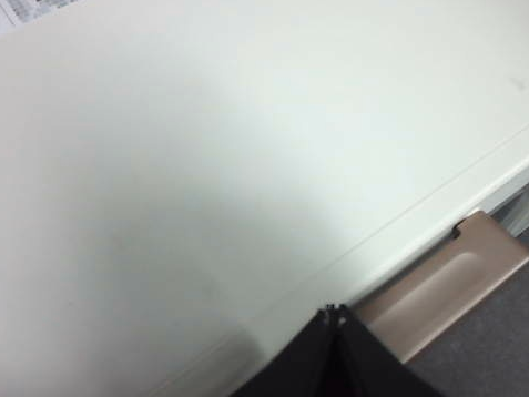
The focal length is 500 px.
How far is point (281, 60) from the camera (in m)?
0.203
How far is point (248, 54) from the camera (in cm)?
20.4
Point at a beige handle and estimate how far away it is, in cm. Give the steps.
Location: (448, 287)
Edges: (423, 260), (467, 312)
Apparent size = √((467 − 423)² + (312 − 260)²) = 68 px
Real size ≈ 2.2 cm
Depth = focal length × real size / apparent size = 500 × 2.2 / 68 = 16.2 cm
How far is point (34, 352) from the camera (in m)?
0.150
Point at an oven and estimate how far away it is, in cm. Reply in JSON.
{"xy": [227, 142], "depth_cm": 18.6}
